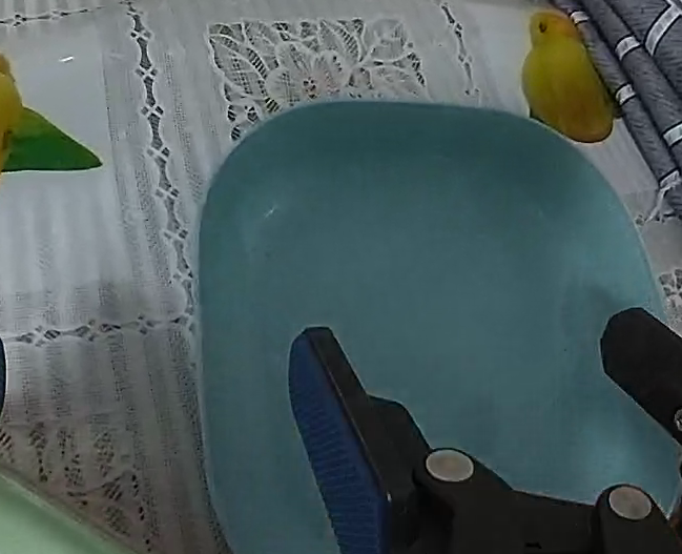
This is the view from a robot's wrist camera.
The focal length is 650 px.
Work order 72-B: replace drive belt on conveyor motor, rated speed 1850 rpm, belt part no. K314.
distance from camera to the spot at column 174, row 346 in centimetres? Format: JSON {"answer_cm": 16.3}
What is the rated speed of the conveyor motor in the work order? 1850 rpm
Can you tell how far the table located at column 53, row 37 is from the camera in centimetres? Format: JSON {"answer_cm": 18.4}
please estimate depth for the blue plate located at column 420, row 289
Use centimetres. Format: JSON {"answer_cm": 18.8}
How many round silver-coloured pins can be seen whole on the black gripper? There are two round silver-coloured pins seen whole.
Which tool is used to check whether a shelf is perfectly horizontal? A spirit level
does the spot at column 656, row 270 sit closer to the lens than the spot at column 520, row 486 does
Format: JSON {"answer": false}
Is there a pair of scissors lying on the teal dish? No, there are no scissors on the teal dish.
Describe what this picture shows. A black gripper with a blue ridged pad is held over an empty teal dish on a white lace tablecloth, with yellow fruit-like shapes, a striped grey cloth and a pale green object around the edges.
